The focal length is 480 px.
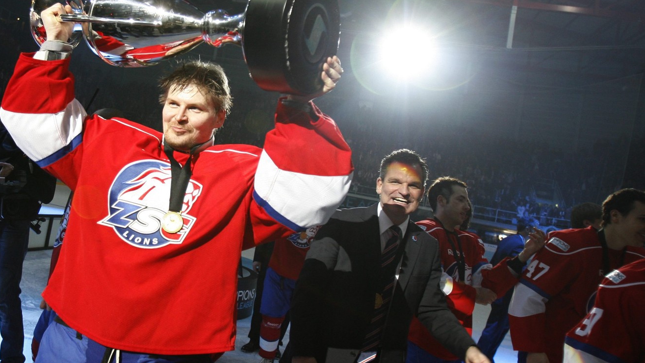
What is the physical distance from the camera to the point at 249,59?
1122 mm

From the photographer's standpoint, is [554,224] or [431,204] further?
[554,224]

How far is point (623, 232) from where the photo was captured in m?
2.53

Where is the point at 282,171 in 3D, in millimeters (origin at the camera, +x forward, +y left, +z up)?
(1295, 109, 28)

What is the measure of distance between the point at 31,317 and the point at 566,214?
14.4 metres

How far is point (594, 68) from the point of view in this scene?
1610 centimetres

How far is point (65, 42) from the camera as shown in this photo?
1323 millimetres

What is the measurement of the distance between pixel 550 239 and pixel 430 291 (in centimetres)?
84

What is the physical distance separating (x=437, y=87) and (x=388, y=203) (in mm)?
15879

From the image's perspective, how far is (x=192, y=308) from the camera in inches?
51.0

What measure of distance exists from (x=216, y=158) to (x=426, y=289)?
127 centimetres

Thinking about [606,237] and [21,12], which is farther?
[21,12]

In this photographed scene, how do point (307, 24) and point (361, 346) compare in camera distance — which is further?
point (361, 346)

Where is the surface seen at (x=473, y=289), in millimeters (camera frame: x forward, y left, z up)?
(2916, -904, -649)

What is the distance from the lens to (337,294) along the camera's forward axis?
207cm

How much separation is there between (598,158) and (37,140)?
17423 millimetres

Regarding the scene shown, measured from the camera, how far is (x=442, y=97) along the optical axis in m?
17.8

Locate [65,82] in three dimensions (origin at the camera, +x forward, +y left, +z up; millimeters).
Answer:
(1331, 733, 282)

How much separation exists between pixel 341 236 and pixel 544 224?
525 inches

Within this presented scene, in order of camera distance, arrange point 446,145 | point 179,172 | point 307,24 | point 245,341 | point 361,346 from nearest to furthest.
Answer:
point 307,24 → point 179,172 → point 361,346 → point 245,341 → point 446,145

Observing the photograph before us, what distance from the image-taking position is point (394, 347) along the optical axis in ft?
6.86

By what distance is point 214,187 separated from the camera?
4.60 feet

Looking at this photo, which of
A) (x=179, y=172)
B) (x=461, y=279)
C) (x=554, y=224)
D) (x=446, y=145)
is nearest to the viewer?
(x=179, y=172)
